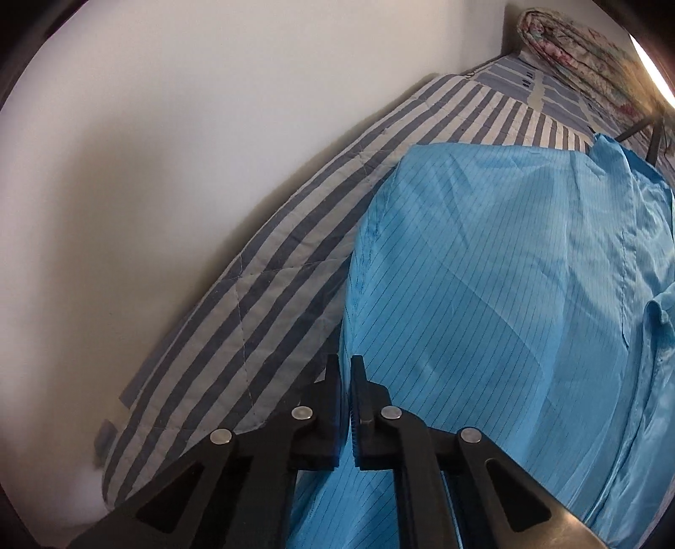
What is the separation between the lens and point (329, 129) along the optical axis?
23.5 cm

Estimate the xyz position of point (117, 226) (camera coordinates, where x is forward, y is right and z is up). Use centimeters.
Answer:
(12.9, -15.3, 4.6)

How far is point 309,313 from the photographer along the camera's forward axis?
154 mm

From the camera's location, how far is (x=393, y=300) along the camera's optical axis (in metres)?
0.144

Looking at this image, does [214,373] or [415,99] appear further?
[415,99]

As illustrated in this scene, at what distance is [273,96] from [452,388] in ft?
0.805

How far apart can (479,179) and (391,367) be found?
0.529 ft

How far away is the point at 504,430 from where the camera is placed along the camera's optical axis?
3.95 inches

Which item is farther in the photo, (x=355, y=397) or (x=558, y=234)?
(x=558, y=234)

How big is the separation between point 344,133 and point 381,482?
0.308 meters

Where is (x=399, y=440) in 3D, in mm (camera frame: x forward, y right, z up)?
(65, 18, -43)

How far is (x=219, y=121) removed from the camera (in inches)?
5.86

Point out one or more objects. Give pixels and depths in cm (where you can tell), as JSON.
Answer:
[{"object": "rolled floral-patterned quilt", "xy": [577, 51]}, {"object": "blue-and-white striped quilted cover", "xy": [270, 296], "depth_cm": 16.2}, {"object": "plain white wall", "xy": [189, 126], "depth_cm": 13.3}]

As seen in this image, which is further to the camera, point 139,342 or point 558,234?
point 139,342

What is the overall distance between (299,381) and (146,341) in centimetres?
15.2

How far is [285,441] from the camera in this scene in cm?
6.3

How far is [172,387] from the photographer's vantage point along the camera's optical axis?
0.145 m

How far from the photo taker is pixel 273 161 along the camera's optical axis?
21.3 centimetres
